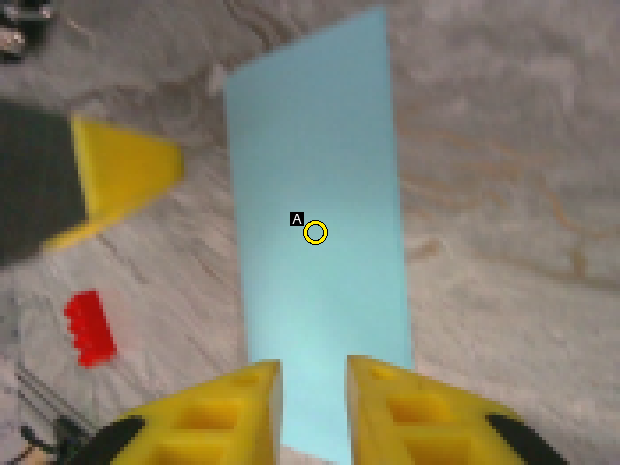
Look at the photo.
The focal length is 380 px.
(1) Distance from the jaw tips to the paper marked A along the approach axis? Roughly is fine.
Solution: approx. 92 mm
